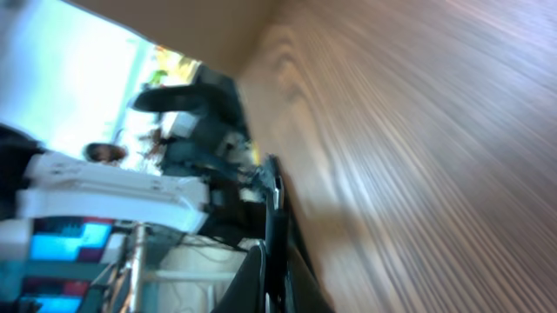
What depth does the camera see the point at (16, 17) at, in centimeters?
Seen from the camera, the point at (16, 17) lies at a depth of 219.0 centimeters.
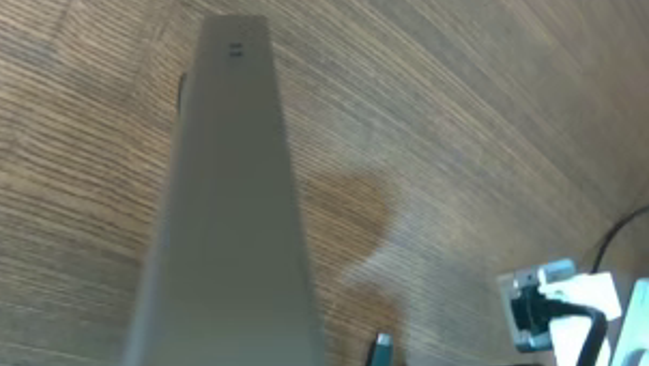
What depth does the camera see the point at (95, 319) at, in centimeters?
Seen from the camera, the point at (95, 319) lies at a depth of 27.2 centimeters.
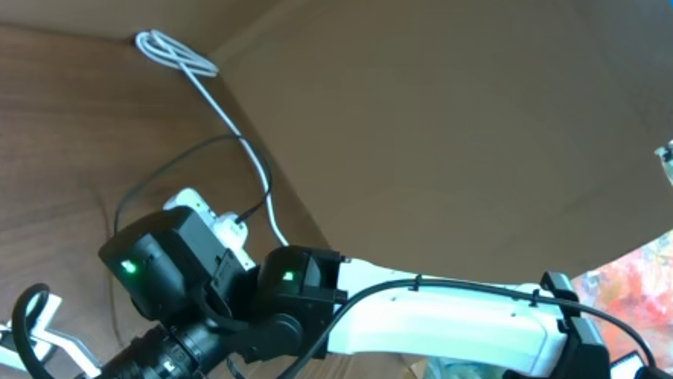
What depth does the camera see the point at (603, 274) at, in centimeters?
Seen from the camera, the point at (603, 274) lies at a depth of 231.4 centimeters.
